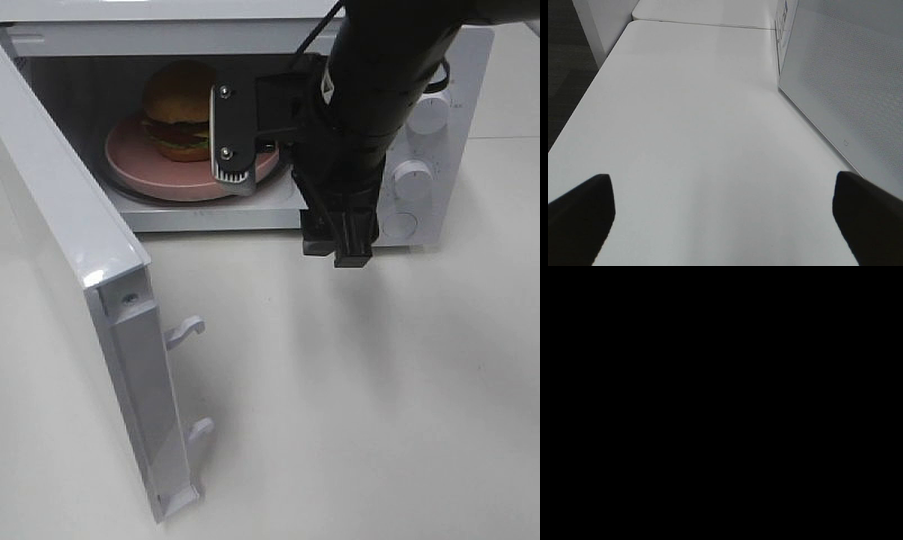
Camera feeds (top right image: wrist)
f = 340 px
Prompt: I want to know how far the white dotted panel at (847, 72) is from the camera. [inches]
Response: 11.4

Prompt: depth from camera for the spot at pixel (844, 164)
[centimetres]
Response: 31.9

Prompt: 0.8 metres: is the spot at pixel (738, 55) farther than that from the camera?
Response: No.

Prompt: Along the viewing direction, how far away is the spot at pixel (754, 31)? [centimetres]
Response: 47.0

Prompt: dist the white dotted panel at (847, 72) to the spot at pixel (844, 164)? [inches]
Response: 3.4

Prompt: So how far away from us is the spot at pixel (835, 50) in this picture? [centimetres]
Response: 30.0

